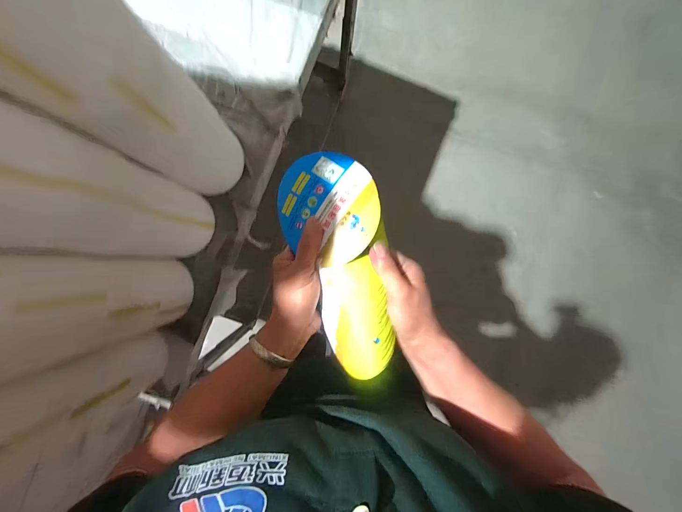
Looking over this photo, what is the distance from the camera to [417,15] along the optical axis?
1245 millimetres

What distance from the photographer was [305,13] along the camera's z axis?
542 millimetres

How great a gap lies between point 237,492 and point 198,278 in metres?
0.419

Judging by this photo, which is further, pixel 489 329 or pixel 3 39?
pixel 489 329

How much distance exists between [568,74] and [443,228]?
949 millimetres

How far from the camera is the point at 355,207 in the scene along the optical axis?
28.8 cm

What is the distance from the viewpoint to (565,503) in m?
0.234

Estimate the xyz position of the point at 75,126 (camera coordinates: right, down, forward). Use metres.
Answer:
(-0.259, -0.127, 0.280)

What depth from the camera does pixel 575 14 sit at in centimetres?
122.9

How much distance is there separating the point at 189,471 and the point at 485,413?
0.256 m

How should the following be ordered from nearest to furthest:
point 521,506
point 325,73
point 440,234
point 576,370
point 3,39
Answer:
1. point 3,39
2. point 521,506
3. point 325,73
4. point 440,234
5. point 576,370

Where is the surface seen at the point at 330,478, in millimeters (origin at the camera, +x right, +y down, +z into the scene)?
(-7, 146, 189)

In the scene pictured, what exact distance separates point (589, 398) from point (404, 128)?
158.1 centimetres

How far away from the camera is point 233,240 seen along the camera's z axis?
540mm

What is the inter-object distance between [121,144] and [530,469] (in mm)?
539

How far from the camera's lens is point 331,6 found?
56.0cm

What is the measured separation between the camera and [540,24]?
1.310 metres

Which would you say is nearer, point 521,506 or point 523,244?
point 521,506

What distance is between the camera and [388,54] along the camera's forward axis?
1225 mm

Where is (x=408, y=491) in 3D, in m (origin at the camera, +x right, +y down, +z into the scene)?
(0.043, 0.150, 0.182)

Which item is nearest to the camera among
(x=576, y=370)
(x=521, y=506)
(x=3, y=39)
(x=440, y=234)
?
(x=3, y=39)

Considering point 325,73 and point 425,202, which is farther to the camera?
point 425,202

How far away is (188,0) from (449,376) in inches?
29.82
